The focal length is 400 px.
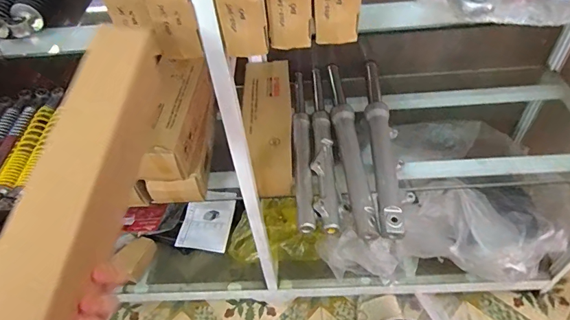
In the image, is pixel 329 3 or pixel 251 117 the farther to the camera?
pixel 251 117

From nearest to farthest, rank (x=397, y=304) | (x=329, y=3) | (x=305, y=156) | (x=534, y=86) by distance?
1. (x=329, y=3)
2. (x=305, y=156)
3. (x=534, y=86)
4. (x=397, y=304)

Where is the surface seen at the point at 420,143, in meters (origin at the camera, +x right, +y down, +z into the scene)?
(0.348, -0.043, 1.017)

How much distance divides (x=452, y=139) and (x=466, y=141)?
0.035 meters

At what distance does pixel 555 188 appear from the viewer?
90.7 cm

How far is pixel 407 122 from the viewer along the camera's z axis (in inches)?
38.82

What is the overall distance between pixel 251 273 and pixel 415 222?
513 mm

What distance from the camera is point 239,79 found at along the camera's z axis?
939mm

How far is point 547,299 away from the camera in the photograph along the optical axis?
41.94 inches

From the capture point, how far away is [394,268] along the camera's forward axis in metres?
0.984

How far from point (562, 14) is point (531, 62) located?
531 mm

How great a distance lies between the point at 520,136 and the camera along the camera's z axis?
1087 mm

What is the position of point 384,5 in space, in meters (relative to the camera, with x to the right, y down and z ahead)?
(0.140, -0.218, 0.560)

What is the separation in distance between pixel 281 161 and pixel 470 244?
19.33 inches

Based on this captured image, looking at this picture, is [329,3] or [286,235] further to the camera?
[286,235]

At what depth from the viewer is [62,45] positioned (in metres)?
0.620

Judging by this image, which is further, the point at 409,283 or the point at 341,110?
the point at 409,283

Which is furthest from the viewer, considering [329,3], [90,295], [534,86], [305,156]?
[534,86]

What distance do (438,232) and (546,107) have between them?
427mm

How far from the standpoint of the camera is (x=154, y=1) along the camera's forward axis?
1.486 ft

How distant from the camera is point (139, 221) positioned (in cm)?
110.1

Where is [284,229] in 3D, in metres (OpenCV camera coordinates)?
(-0.001, 0.194, 1.103)

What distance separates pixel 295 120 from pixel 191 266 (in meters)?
0.616
